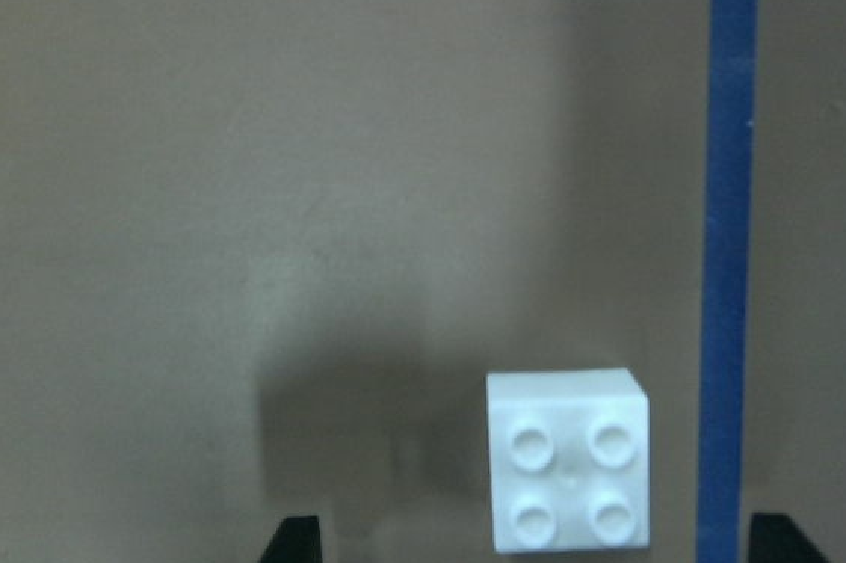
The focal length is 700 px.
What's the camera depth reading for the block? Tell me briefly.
Around 5.9 inches.

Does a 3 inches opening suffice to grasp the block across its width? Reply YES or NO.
YES

